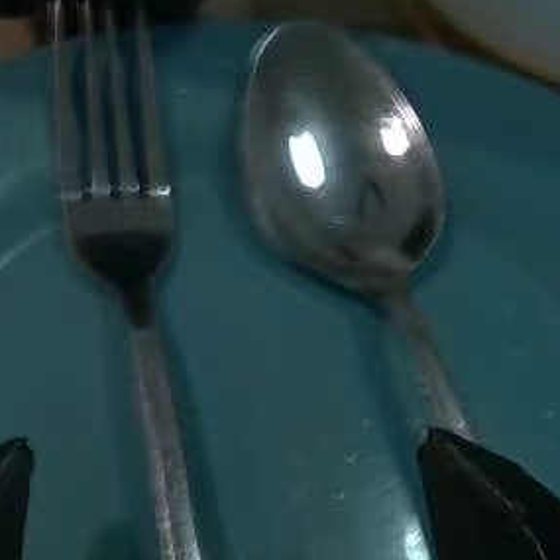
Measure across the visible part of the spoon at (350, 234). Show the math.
Real size ≈ 3.5 cm
Endpoints: (270, 243), (442, 224)
Size in the image = √((442 - 270)² + (243 - 224)²) = 173 px
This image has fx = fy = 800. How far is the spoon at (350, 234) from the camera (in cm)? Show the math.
Depth = focal length × real size / size in the image = 800 × 3.5 / 173 = 16.2 cm
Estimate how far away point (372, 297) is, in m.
0.16
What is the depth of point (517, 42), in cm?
19.2
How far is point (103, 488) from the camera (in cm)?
13.6
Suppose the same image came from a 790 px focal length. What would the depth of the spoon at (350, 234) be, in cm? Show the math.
Depth = focal length × real size / size in the image = 790 × 3.5 / 173 = 16.0 cm
